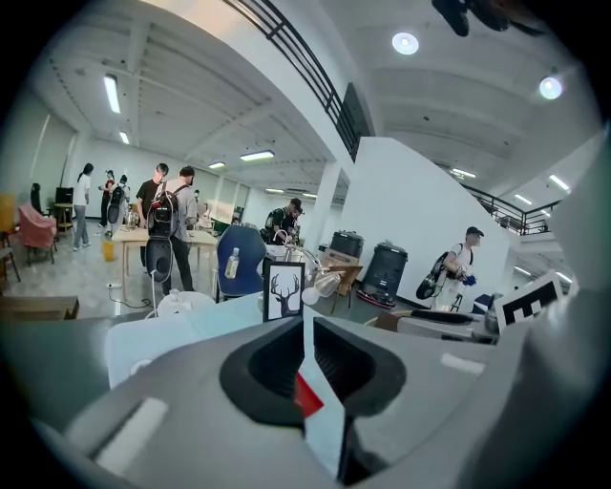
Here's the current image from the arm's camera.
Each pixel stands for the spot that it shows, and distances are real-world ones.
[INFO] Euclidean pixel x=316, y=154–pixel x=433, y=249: 307.7 centimetres.
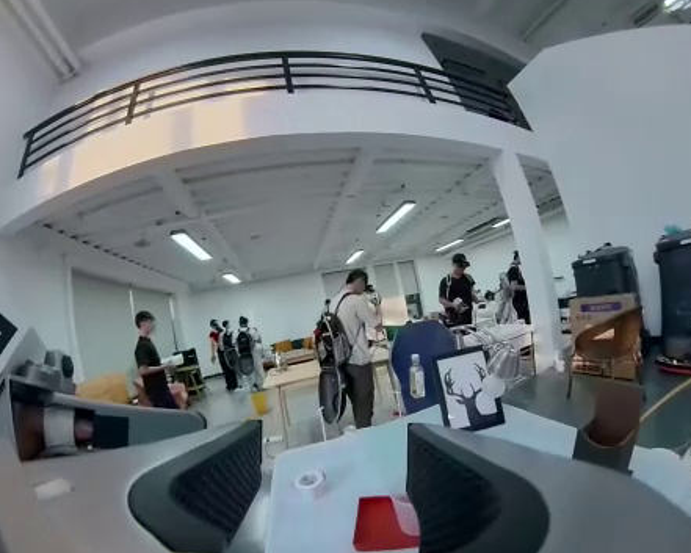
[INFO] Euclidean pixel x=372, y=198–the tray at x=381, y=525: 357.7 centimetres.
